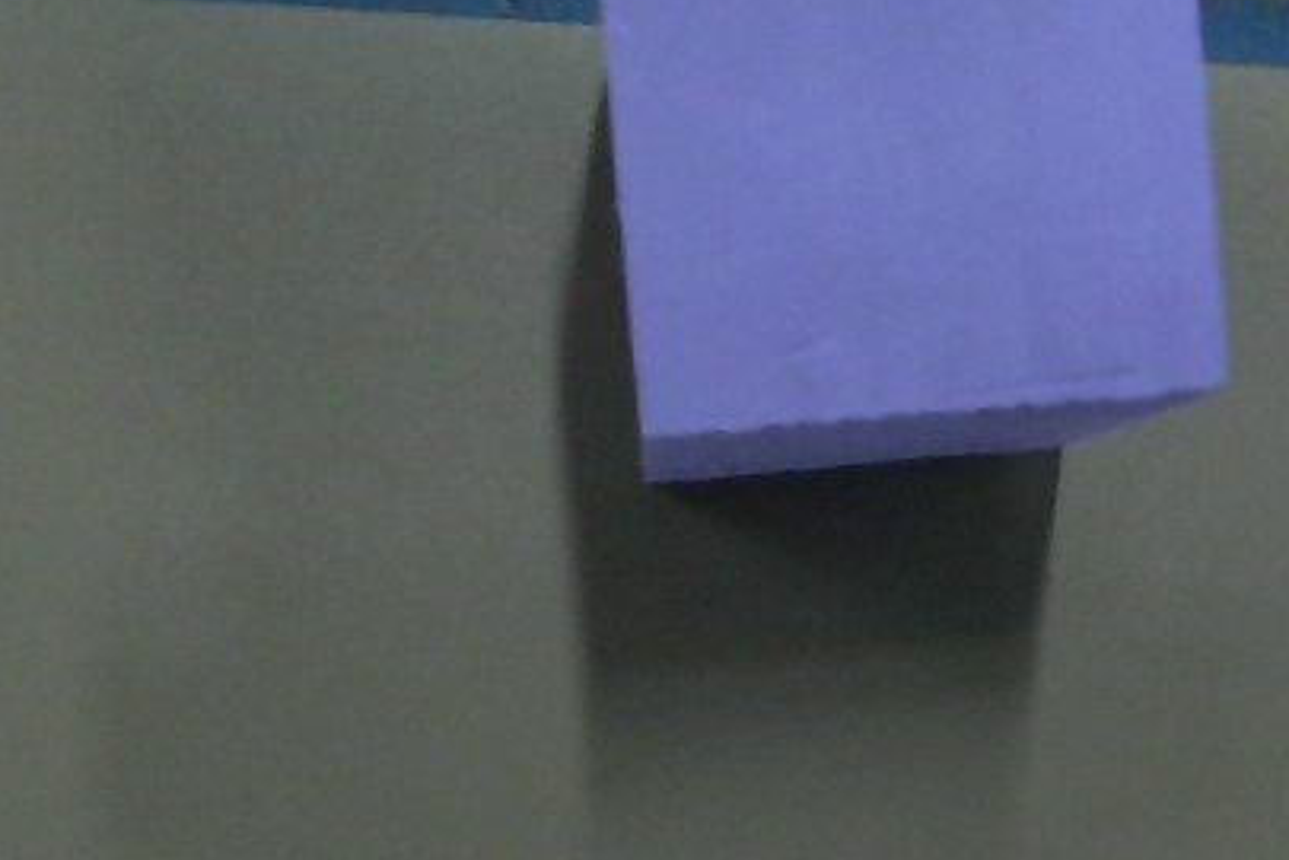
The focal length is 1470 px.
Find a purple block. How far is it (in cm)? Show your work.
Pixel: (908, 68)
Edge pixels: (618, 165), (1205, 120)
Size in pixels = sqrt((1205 - 618)^2 + (165 - 120)^2) = 589 px
Actual size: about 5.9 cm
Depth = focal length * actual size / size in pixels = 1470 * 5.9 / 589 = 14.7 cm
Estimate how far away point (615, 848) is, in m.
0.20
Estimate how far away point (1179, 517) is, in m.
0.21
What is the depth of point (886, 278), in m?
0.14
